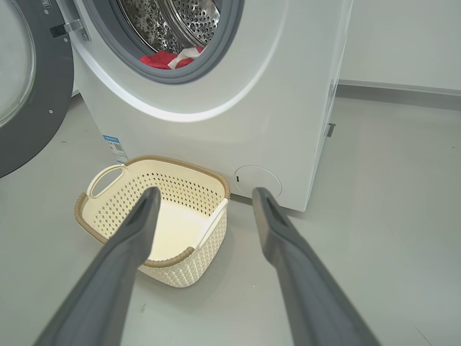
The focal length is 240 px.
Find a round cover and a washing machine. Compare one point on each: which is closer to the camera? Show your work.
Round cover: pixel (257, 179), depth ≈ 52.3 cm
Washing machine: pixel (226, 120), depth ≈ 45.4 cm
Compare the depths: 45.4 < 52.3
Closer to the camera: washing machine
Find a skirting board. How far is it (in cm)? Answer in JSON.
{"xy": [418, 89], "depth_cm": 74.3}
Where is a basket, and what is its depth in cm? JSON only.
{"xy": [176, 165], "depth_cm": 54.7}
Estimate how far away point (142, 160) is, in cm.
57.0
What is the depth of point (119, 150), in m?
0.69
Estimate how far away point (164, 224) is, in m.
0.59
